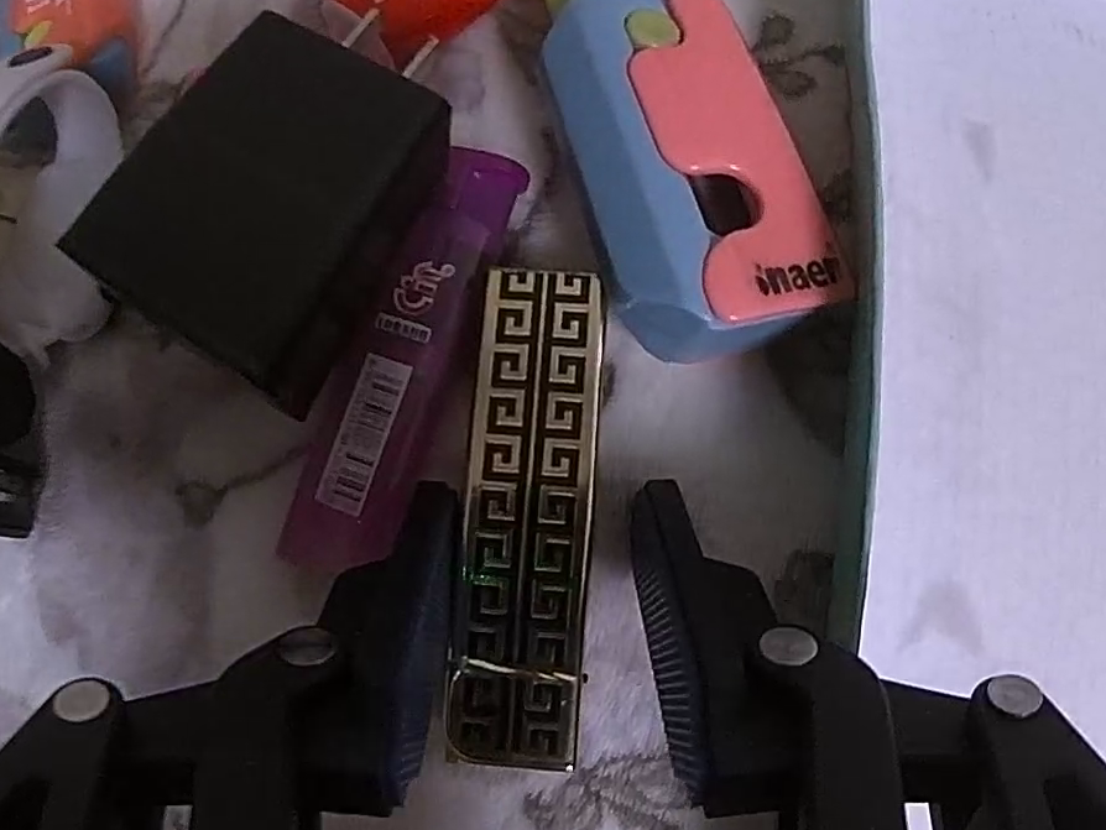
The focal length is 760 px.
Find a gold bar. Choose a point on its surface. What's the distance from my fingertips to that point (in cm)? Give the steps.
Where the fingertips would meet: pixel (543, 512), depth: about 12.9 cm
Gold bar: pixel (535, 423), depth: about 11.7 cm
Ahead = object depth - fingertip depth = 11.7 - 12.9 = -1.2 cm
Right of the fingertips: about -0.1 cm
Down from the fingertips: about -1.8 cm
Distance = sqrt(ahead^2 + right^2 + down^2) = sqrt((-1.2)^2 + (-0.1)^2 + (-1.8)^2) = 2.2 cm
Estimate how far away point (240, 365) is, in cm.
9.1
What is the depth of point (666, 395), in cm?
12.9
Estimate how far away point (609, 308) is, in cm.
13.3
